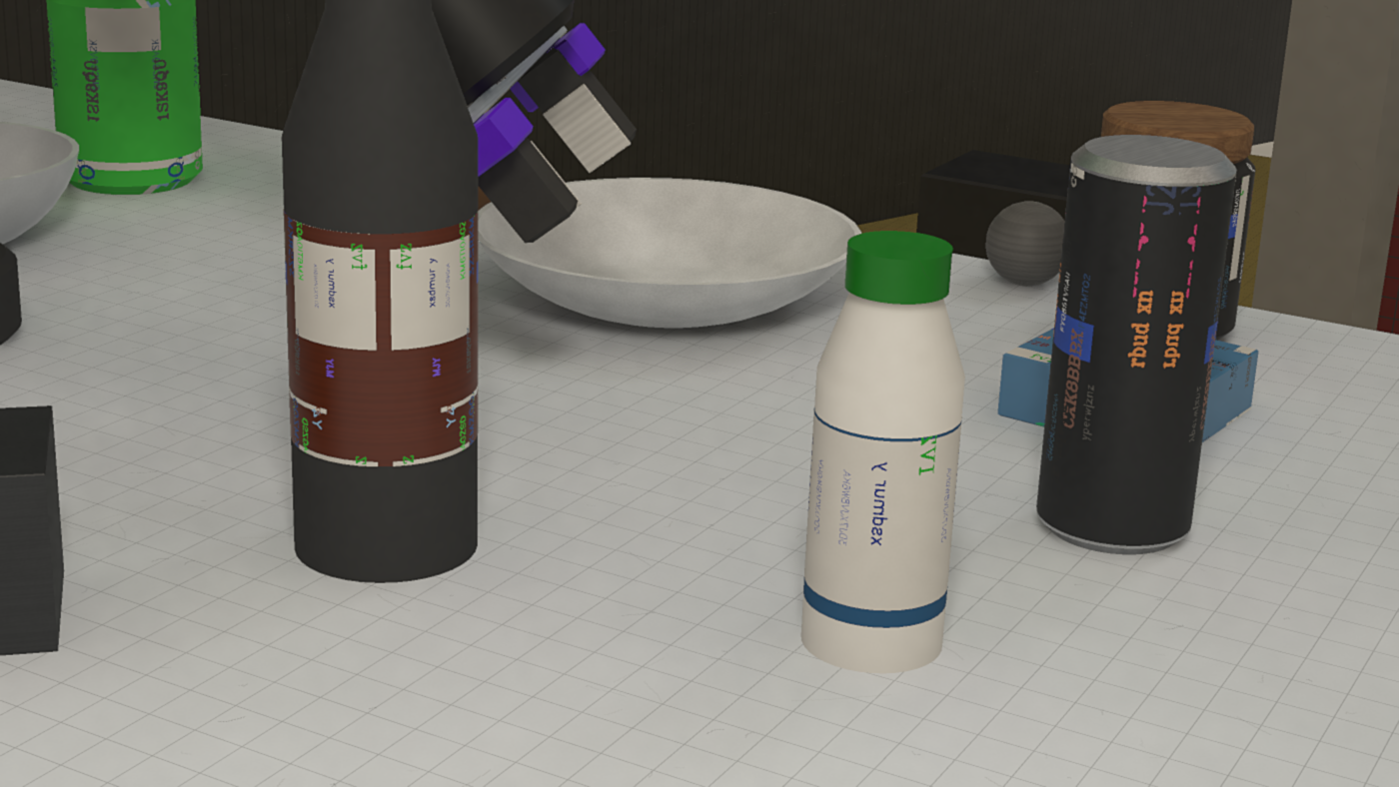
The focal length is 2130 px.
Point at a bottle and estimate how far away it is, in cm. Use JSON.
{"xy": [884, 460], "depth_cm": 60.6}
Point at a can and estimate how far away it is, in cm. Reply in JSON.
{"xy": [1133, 341], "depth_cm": 68.7}
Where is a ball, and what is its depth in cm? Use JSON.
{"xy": [1026, 243], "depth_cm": 98.3}
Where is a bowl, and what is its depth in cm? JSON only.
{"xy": [675, 251], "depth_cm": 101.4}
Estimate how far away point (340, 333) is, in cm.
64.7
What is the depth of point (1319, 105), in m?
2.210
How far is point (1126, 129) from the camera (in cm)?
90.1
